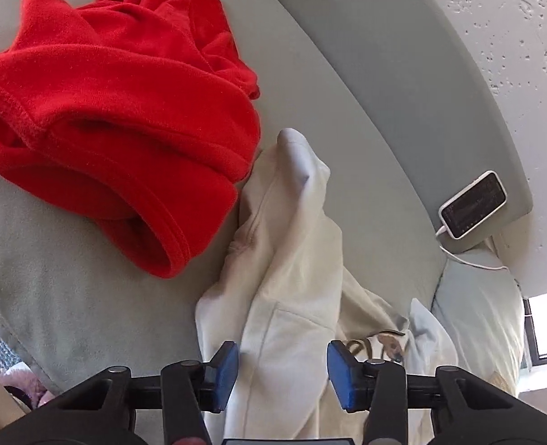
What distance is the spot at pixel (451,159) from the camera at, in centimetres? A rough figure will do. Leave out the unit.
60

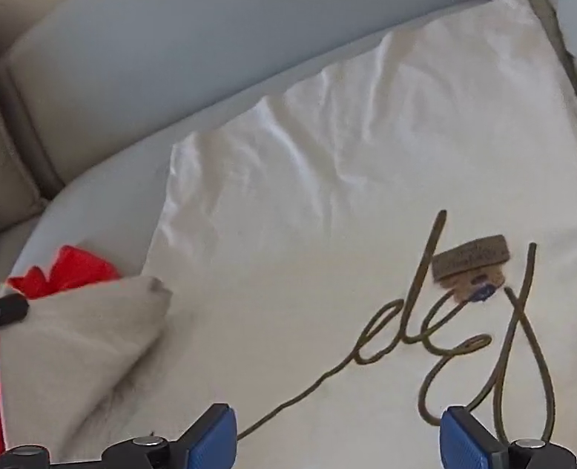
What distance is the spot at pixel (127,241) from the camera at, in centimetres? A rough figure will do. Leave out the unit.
62

